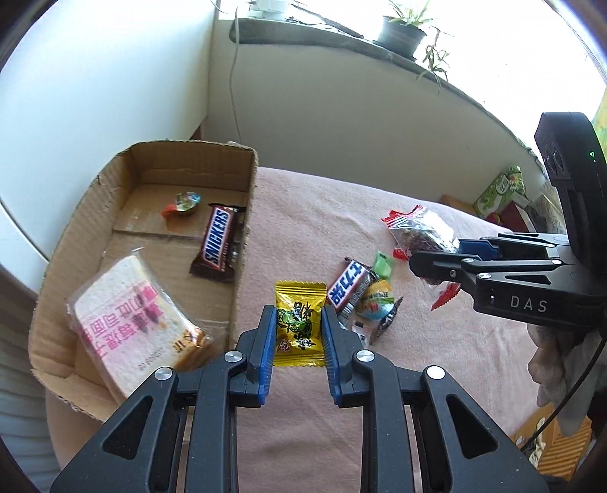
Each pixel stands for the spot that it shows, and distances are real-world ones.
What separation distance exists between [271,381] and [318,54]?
68.6cm

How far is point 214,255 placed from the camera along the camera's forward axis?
0.649 ft

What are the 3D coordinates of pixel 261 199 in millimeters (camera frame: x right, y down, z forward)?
(-46, -64, 274)

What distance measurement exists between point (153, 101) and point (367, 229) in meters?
0.420

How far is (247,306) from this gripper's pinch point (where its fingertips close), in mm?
86

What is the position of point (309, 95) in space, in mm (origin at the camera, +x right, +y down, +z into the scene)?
(28, -440, 550)

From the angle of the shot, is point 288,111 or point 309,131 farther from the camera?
point 309,131

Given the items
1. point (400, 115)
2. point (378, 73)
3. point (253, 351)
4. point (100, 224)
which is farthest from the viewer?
point (400, 115)

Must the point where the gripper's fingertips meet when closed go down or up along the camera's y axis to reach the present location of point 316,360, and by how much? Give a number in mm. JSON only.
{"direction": "down", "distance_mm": 20}

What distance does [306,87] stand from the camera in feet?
1.731

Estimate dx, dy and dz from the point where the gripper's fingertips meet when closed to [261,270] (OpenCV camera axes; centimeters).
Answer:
(-3.7, -1.7, 9.4)

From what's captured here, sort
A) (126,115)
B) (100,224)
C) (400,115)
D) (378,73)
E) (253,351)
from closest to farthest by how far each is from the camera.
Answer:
(253,351)
(100,224)
(126,115)
(378,73)
(400,115)

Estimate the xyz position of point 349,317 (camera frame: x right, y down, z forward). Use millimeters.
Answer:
(48, 64, 216)

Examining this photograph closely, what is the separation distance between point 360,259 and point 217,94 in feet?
2.057

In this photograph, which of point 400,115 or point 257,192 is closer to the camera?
point 257,192

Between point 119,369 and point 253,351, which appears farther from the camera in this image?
point 119,369

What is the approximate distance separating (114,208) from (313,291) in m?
0.240

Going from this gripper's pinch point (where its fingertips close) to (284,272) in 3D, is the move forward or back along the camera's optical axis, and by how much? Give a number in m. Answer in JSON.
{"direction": "forward", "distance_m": 0.097}

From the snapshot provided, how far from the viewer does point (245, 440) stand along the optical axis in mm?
136

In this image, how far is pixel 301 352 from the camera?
11.0 centimetres

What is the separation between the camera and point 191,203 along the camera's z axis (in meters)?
0.215

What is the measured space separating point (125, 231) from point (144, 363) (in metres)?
0.161

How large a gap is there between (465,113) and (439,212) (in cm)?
54.6

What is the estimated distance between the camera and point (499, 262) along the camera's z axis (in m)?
0.097

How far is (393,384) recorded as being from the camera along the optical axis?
6.2cm

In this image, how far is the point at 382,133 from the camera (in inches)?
25.40

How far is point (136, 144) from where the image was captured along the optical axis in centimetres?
19.9
